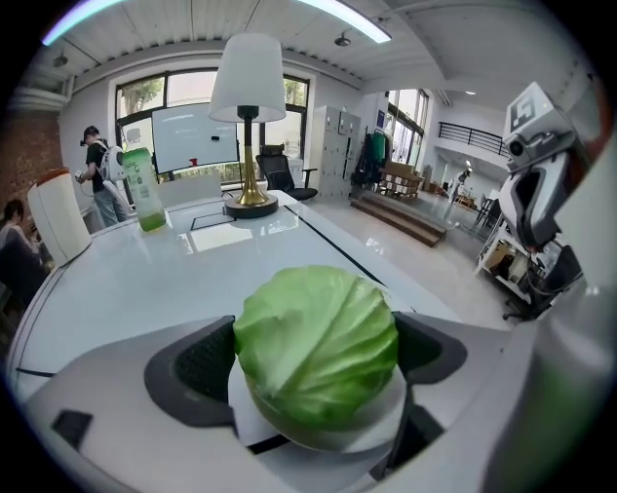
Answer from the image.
> I want to know how far the spot at pixel (325, 194) is from the camera. In feet, please. Tell me briefly.
Looks like 9.6 feet.
> How far away does the spot at pixel (308, 110) sit from the point where this was shot, in feet? Tell me briefly.
Roughly 7.7 feet.
> what is distance of the spot at pixel (255, 141) to the camera
In feet, please. Tell me briefly.
Approximately 7.7 feet.
> how far apart the spot at pixel (310, 215) and the spot at pixel (365, 218)
In feet, please. Tell me briefly.
I'd say 7.7 feet.
> From the camera, how far is the spot at pixel (359, 136), in feet? Tell me briefly.
Roughly 8.2 feet from the viewpoint.
> Does the camera see the spot at pixel (310, 215) from a shorter distance than the spot at pixel (365, 218)?
Yes.
> Find the depth of the spot at pixel (349, 209). In feet, please. Tell me briefly.
Estimated at 8.9 feet.
